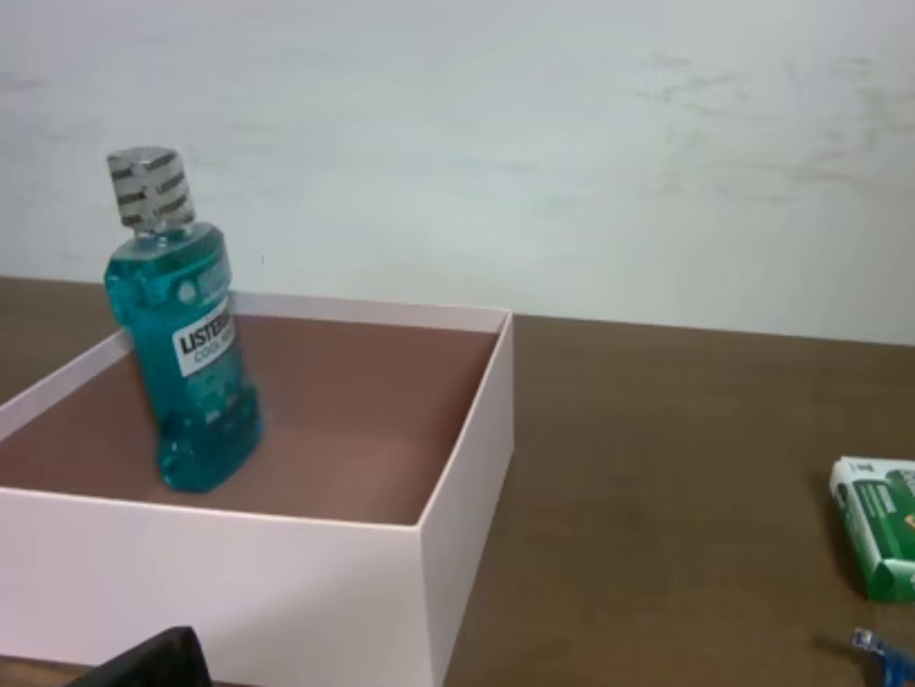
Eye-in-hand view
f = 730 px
If you swept your gaze across the photo from one side edge to the other, which edge, right or left, should you start from to reach the teal mouthwash bottle seen at (168, 269) as late as possible?
right
Suppose a check flags an error unless the teal mouthwash bottle seen at (168, 269) sits left of the gripper from the camera's view. Would the check pass?
yes
